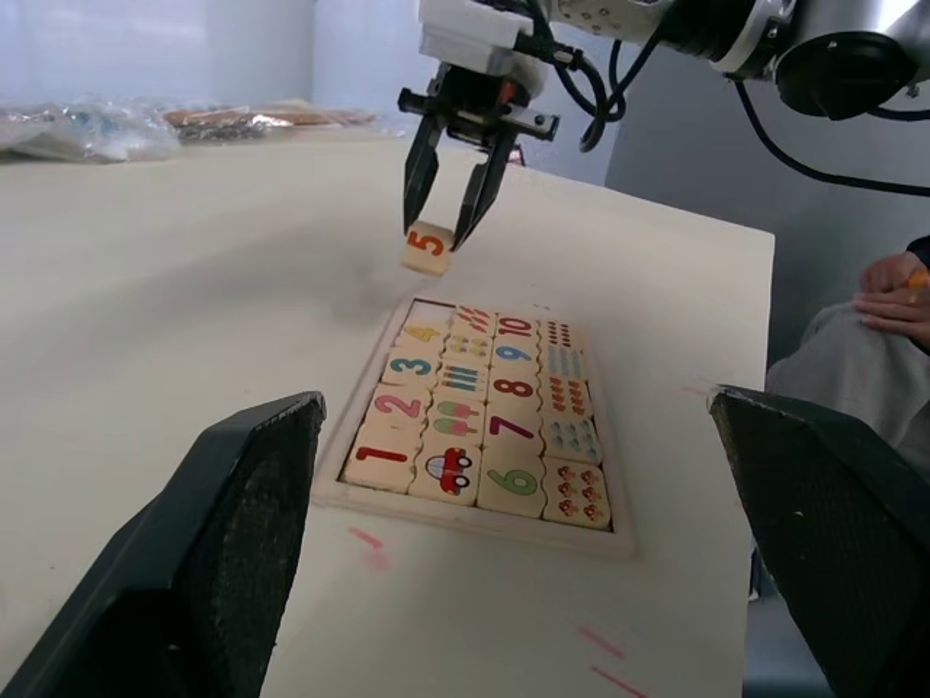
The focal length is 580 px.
Looking through the camera, the tile at pixel 512,473 is about 0.246 m away.
The width of the tile at pixel 512,473 is 0.026 m.
